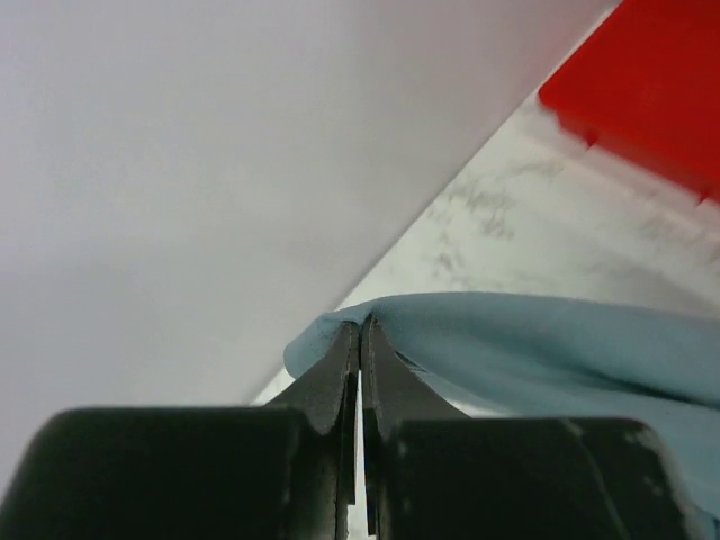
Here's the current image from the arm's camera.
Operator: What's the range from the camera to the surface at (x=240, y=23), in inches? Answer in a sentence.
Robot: The surface at (x=240, y=23) has a depth from the camera of 14.7 inches.
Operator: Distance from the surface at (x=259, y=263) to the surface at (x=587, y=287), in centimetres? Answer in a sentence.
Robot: Taking depth into account, the surface at (x=587, y=287) and the surface at (x=259, y=263) are 38.7 centimetres apart.
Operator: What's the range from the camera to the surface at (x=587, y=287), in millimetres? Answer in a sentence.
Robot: Seen from the camera, the surface at (x=587, y=287) lies at a depth of 502 millimetres.
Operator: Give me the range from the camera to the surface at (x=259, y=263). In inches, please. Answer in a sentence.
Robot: The estimated depth of the surface at (x=259, y=263) from the camera is 21.3 inches.
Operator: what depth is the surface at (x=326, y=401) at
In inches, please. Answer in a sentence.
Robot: Along the camera's viewing axis, the surface at (x=326, y=401) is 3.2 inches out.
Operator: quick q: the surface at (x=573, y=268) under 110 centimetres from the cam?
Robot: yep
